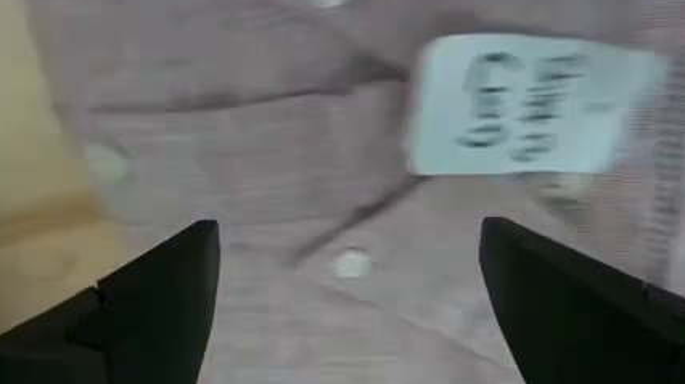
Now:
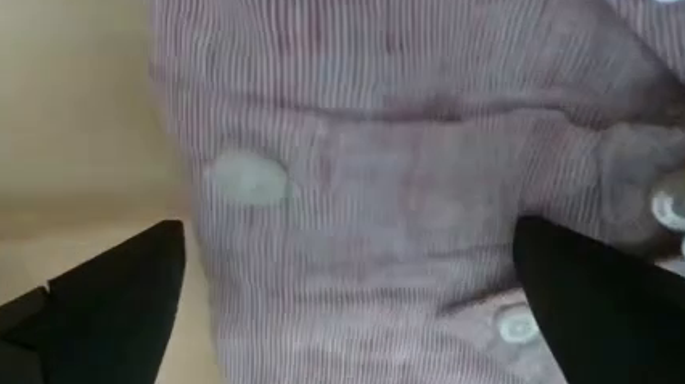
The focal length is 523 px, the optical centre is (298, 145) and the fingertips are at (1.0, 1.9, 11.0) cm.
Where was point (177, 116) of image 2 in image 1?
[72, 132]
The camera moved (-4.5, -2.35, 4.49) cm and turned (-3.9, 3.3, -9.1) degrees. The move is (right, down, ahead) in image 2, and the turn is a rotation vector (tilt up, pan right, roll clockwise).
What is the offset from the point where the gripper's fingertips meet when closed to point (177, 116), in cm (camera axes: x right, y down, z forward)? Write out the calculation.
In image 1: (72, 132)
Lens distortion: small
Corrected for the turn = (72, 132) rotated by (3.9, -3.3, 9.1) degrees = (42, 56)
Disparity in x = 42 − 177 = -135 px
Pixels from centre = 42 − 298 = -256 px
Depth = (focal length × move right − pixels from centre × move ahead) / disparity = (523 × (-4.5) − (-256) × 4.49) / (-135) = (-2353.5 − (-1149.44)) / (-135) = -1204.06 / (-135) = 8.9 cm
Right of the camera = (x − centre x) × depth / focal length = (177 − 298) × 8.9 / 523 = -2.1 cm
Down from the camera = (y − centre y) × depth / focal length = (116 − 145) × 8.9 / 523 = -0.5 cm
From the fingertips = (right, down, depth) − fingertips = (-2.1, -0.5, 8.9) − (1.0, 1.9, 11.0) = (-3.1, -2.4, -2.1) cm
Would closing now pinch that exact spot? no
